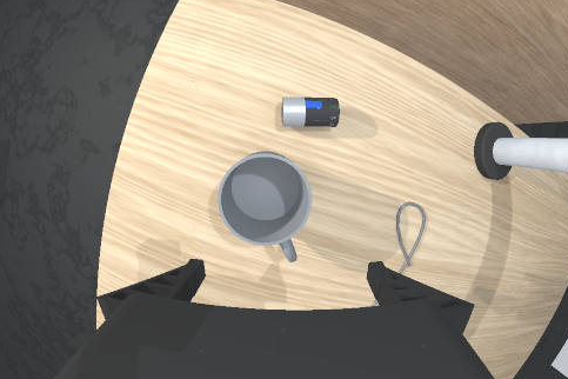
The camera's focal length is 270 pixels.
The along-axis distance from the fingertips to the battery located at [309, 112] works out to 162mm.
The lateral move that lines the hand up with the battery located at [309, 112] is 21mm to the right.
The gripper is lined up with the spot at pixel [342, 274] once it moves 69mm to the right and 120mm down.
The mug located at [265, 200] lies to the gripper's left.
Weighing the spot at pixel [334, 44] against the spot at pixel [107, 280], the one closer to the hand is the spot at pixel [334, 44].
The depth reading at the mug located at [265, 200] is 307mm.
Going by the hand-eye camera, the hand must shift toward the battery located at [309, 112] up.
